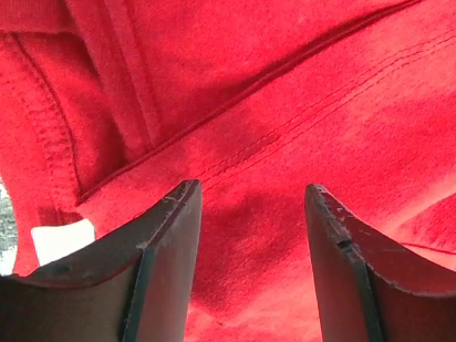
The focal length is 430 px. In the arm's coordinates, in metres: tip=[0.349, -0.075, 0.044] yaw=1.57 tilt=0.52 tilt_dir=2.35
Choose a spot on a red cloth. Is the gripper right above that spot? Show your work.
Red cloth: pixel (258, 32)
Where the gripper would land: (238, 169)
Error right in the image ≈ 0.010 m
Error up in the image ≈ 0.048 m
Image right, in the arm's axes = (cos(yaw), sin(yaw)) = (cos(1.57), sin(1.57)) = (0.001, 1.000)
Image up, in the arm's axes = (-sin(yaw), cos(yaw)) = (-1.000, 0.001)
Move = error right * image right + error up * image up = 0.010 * (0.001, 1.000) + 0.048 * (-1.000, 0.001) = (-0.048, 0.010) m
Goal = tip + move = (0.349, -0.075) + (-0.048, 0.010) = (0.301, -0.065) m
Length of the move = sqrt((-0.048)^2 + 0.010^2) = 0.049 m
Lined up (within 0.02 m)? 0.049 >= 0.02, so no
